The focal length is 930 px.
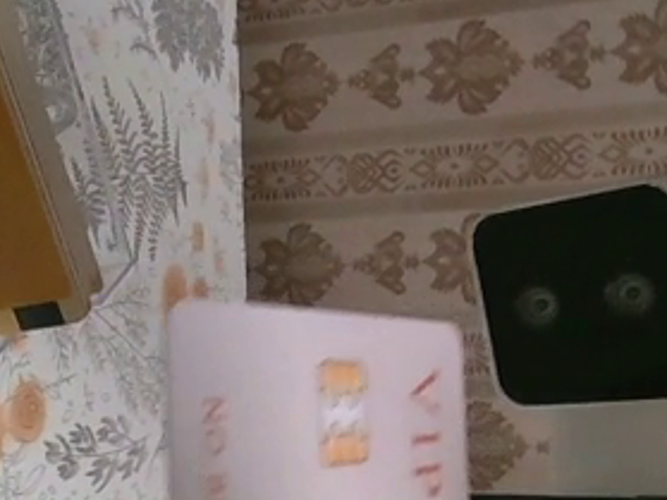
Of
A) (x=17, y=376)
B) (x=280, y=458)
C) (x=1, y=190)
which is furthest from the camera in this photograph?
(x=17, y=376)

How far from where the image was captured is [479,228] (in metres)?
0.20

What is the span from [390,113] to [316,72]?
2.69 inches

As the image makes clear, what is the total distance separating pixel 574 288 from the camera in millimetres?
190

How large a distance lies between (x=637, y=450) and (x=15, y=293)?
15.4 centimetres

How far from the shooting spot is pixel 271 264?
0.76m

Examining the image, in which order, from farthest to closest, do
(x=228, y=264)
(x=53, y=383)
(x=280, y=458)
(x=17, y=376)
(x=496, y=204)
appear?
(x=496, y=204) > (x=228, y=264) > (x=53, y=383) > (x=17, y=376) > (x=280, y=458)

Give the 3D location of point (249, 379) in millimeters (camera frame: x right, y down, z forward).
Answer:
(-8, 13, 91)

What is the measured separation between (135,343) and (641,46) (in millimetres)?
422

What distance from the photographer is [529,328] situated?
19.5 cm

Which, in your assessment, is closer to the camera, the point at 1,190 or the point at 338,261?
the point at 1,190

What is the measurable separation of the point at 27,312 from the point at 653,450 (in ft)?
0.51

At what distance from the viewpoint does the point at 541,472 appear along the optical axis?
2.282 ft

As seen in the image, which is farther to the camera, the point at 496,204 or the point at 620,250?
the point at 496,204

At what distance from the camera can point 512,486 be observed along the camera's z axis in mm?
701

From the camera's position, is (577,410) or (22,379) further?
(22,379)

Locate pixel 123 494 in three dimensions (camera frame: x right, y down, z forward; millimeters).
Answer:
(-110, 128, 471)

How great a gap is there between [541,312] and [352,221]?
55.1cm

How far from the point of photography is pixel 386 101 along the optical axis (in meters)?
0.74

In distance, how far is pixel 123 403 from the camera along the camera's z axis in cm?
47.9

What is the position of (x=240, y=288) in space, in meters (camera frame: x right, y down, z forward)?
(-0.068, 0.028, 0.675)

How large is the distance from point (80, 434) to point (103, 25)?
0.21 metres

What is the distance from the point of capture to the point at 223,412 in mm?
88
